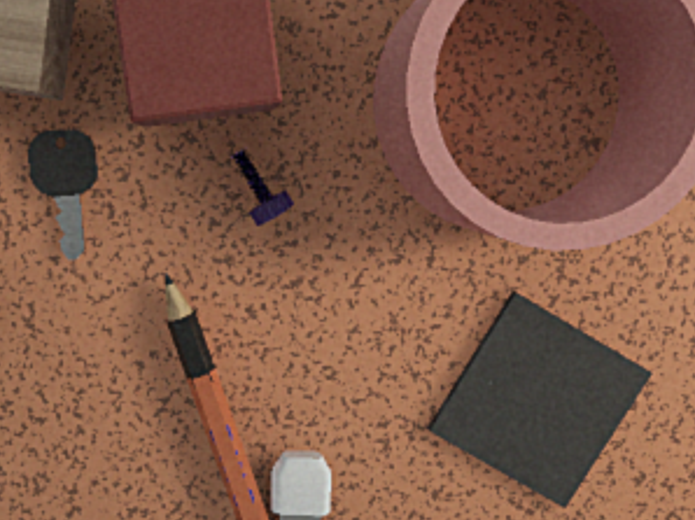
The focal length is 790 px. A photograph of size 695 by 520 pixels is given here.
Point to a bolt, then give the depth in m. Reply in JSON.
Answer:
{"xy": [262, 192], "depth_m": 0.255}

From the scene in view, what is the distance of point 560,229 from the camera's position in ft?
0.761

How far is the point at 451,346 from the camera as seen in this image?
0.282m

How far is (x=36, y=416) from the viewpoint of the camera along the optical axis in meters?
0.262

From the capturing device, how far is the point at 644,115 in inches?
10.35

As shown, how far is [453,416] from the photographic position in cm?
28.2

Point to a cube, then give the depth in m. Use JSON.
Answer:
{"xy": [197, 36], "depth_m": 0.213}

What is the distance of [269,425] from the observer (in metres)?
0.276

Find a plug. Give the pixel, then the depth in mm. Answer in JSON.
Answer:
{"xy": [299, 493], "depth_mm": 270}

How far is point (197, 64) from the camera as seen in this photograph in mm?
214

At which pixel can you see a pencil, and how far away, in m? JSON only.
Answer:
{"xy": [229, 455], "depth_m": 0.265}

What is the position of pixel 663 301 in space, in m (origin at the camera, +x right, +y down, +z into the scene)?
(0.108, 0.014, 0.292)

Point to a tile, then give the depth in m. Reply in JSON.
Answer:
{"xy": [539, 399], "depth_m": 0.286}

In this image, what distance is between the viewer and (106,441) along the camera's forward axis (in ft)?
0.877

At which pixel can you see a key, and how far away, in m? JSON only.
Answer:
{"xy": [64, 180], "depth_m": 0.250}
